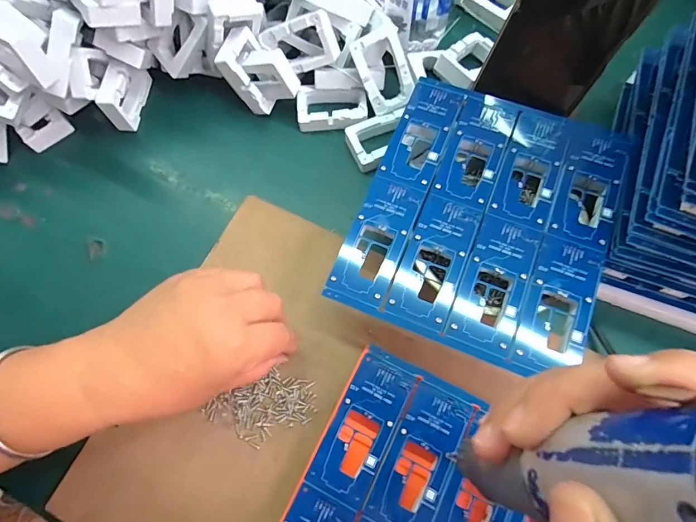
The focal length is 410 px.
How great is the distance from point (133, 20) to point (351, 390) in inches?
12.84

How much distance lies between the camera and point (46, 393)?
207 millimetres

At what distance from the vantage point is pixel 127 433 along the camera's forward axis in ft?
0.932

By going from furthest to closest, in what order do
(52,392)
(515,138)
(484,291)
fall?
1. (515,138)
2. (484,291)
3. (52,392)

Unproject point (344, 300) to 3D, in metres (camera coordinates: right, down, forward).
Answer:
(-0.002, 0.025, 0.261)

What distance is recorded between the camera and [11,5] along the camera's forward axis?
0.301m

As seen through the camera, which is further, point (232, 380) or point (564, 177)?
point (564, 177)

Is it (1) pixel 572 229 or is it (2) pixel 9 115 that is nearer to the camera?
(1) pixel 572 229

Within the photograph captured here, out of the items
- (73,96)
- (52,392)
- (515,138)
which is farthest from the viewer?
(73,96)

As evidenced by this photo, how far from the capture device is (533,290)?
259mm

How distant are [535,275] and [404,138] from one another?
134 mm

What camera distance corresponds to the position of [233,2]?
0.319 m

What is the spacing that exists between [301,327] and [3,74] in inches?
11.54

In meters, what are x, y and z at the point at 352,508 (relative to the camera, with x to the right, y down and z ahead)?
(0.003, 0.154, 0.251)

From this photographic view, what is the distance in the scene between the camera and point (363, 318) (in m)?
0.305

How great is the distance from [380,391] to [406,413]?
2.2cm

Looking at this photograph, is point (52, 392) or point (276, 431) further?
point (276, 431)

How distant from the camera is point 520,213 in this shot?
0.277m

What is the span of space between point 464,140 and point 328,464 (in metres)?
0.243

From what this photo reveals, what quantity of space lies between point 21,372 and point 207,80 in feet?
0.945

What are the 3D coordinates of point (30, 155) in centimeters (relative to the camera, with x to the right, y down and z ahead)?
(-29.0, -9.7, 37.1)

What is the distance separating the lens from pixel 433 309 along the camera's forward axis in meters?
0.258

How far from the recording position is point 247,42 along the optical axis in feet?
1.098
